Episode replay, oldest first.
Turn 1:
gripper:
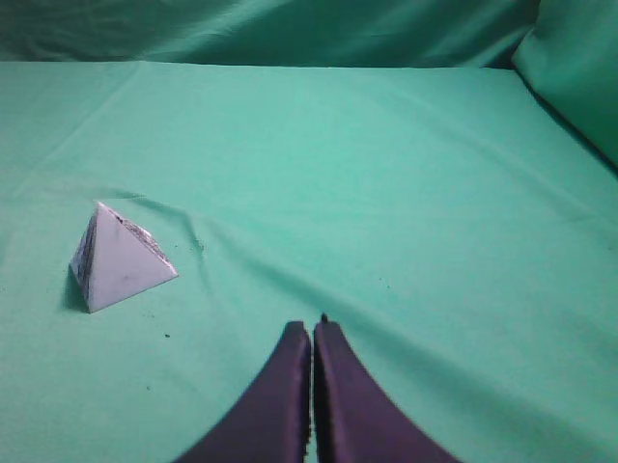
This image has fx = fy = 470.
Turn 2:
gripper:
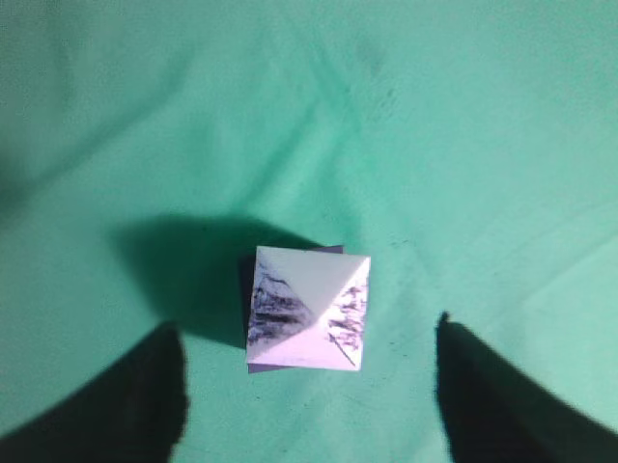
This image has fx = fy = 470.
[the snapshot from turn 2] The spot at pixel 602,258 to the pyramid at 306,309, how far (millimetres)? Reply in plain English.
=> 261 mm
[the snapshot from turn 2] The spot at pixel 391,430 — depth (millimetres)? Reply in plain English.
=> Its depth is about 332 mm.
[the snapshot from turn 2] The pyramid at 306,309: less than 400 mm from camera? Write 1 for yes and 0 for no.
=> 1
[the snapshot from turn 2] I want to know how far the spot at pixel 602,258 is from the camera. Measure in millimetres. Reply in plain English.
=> Close to 366 mm.
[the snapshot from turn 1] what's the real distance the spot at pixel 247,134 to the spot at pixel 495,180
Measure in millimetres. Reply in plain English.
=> Roughly 254 mm in a straight line.
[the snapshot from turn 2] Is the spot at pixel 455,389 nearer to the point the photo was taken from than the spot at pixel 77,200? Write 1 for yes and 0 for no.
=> 1
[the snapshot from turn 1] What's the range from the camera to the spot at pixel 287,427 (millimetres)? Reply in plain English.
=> 72 mm or so.
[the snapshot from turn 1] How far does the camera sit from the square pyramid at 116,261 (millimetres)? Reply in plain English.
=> About 315 mm from the camera.
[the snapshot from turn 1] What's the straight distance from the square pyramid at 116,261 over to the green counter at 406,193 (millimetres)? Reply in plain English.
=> 234 mm
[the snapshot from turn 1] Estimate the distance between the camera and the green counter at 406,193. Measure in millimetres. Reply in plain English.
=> That's 407 mm.
